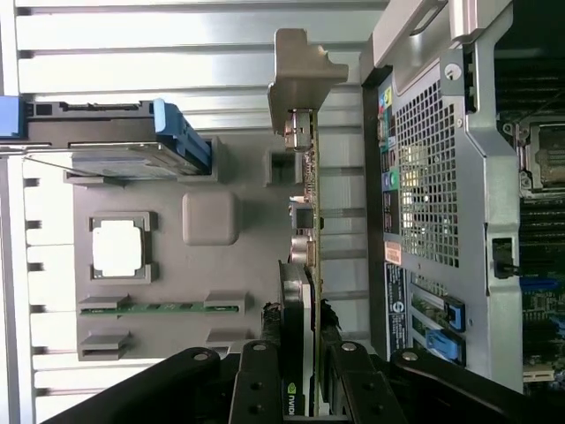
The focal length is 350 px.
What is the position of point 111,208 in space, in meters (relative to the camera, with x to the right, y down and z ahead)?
(-0.158, -0.007, 0.322)

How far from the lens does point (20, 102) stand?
6.71 inches

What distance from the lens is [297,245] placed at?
15.3 cm

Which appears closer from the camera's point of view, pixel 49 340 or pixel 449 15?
pixel 449 15

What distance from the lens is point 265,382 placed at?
8.5 centimetres

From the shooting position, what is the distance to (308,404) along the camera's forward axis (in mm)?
131

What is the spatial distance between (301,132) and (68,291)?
0.996ft

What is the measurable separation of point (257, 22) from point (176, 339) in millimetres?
311

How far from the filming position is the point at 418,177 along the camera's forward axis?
0.796 ft

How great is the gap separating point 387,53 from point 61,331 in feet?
1.246

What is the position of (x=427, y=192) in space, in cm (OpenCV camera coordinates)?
(9.7, -1.6, 22.9)

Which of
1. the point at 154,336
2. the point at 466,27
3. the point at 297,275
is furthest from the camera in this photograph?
the point at 154,336

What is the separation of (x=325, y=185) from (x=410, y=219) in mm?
97

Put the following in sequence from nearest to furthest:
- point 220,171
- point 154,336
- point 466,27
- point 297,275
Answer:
point 297,275, point 466,27, point 220,171, point 154,336

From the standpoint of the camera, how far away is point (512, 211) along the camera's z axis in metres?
0.167

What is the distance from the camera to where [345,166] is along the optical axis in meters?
0.334

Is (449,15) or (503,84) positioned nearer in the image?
(449,15)

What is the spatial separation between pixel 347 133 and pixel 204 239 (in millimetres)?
203

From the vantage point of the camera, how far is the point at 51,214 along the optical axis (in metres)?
0.329

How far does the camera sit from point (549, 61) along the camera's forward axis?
317mm

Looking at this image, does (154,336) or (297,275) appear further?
(154,336)

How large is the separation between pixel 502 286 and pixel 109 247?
11.61 inches

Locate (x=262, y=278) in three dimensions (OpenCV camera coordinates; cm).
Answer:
(-1.8, 5.9, 32.8)
